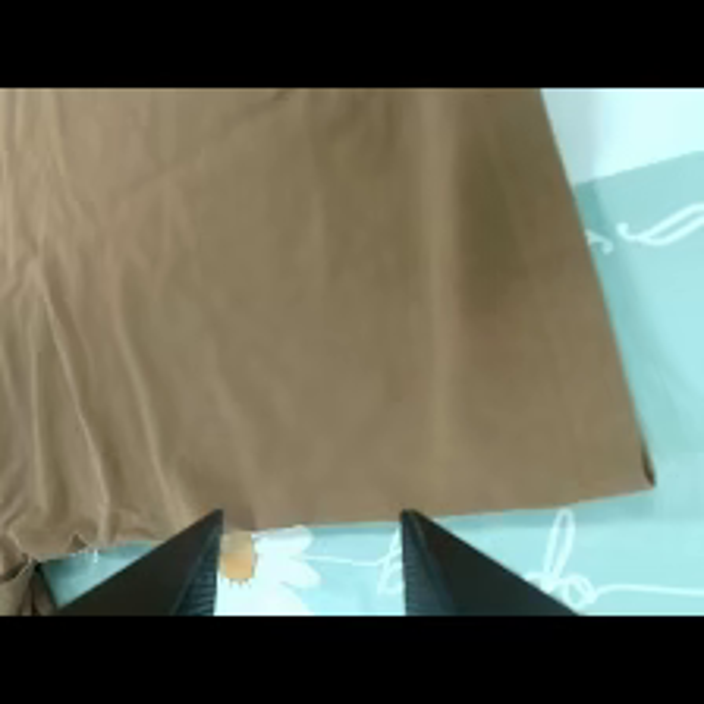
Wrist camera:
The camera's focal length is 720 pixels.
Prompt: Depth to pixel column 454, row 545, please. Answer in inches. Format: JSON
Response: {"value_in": 6.6}

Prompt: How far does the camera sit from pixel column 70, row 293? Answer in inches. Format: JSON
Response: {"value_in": 16.6}

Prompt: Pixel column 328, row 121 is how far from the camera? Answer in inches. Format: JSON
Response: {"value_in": 11.1}

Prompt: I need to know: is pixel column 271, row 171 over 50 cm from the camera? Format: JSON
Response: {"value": false}

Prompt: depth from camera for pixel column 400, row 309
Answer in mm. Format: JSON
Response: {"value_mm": 280}

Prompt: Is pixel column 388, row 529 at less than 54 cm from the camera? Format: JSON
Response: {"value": true}

